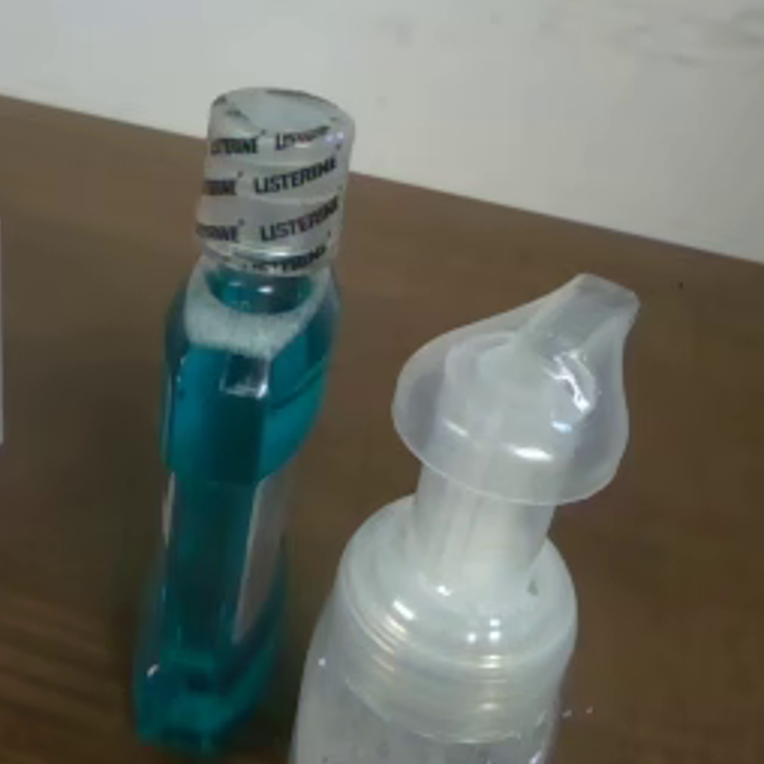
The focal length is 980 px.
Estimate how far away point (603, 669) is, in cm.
31.2
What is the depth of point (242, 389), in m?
0.204
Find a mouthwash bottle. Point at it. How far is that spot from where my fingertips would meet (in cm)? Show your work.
Where the fingertips would meet: pixel (335, 631), depth ≈ 9.5 cm
Mouthwash bottle: pixel (257, 308), depth ≈ 20.9 cm
Forward = object depth - fingertip depth = 20.9 - 9.5 = 11.4 cm
Right of the fingertips ≈ -1.7 cm
Down from the fingertips ≈ -2.7 cm
Distance = √(forward² + right² + down²) = √(11.4² + (-1.7)² + (-2.7)²) = 11.8 cm
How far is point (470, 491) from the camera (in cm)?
15.1
